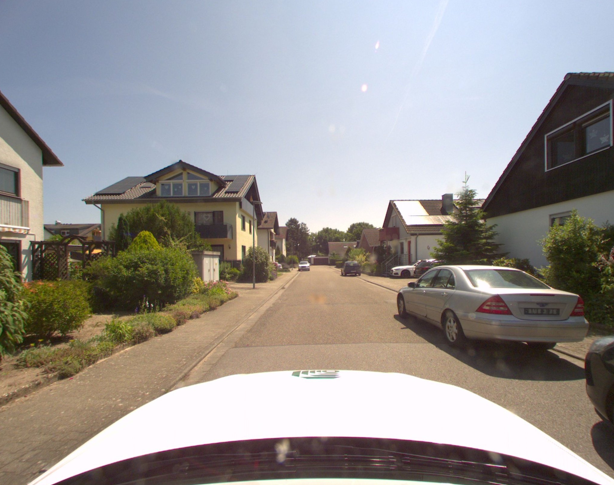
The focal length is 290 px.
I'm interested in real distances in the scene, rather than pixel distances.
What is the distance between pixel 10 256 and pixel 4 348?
1.17 metres

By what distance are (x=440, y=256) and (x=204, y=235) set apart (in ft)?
56.4

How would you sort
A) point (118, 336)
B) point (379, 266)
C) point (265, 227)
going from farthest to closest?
1. point (265, 227)
2. point (379, 266)
3. point (118, 336)

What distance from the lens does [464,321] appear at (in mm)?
4472

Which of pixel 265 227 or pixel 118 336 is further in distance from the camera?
pixel 265 227

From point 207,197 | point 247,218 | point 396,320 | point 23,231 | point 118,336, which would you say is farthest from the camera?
point 247,218

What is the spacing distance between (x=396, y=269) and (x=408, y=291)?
53.0ft

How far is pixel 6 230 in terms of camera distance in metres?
10.5

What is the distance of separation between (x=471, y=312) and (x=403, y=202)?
1020 inches

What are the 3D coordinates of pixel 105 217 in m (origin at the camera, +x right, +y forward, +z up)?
(-16.76, 24.67, 1.98)

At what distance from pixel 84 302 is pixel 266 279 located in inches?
619

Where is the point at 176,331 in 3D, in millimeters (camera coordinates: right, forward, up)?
(-2875, 6367, -1944)

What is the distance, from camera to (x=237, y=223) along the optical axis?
24763mm

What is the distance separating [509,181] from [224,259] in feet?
65.5

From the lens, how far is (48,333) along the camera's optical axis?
17.1ft

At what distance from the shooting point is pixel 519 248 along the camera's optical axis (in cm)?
1201

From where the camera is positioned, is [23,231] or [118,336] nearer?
[118,336]

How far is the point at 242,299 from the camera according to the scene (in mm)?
11845

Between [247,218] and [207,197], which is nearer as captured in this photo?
[207,197]

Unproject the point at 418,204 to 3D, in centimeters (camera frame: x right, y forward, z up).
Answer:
(1086, 2850, 358)

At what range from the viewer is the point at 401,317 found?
24.4 ft

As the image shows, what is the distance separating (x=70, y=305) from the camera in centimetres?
527

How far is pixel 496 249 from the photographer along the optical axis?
13102mm
